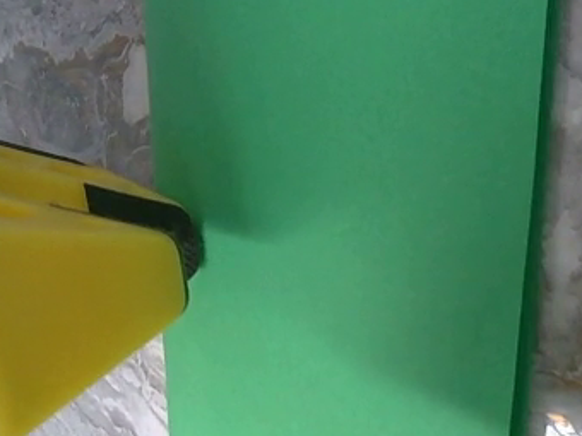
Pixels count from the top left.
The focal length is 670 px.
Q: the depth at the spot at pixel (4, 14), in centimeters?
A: 20.8
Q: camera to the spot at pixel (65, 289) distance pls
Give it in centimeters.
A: 10.5
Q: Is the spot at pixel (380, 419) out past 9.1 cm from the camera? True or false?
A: True
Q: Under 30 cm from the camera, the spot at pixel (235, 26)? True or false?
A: True
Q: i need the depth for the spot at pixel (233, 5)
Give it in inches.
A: 5.1
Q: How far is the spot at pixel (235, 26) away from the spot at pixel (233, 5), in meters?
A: 0.004
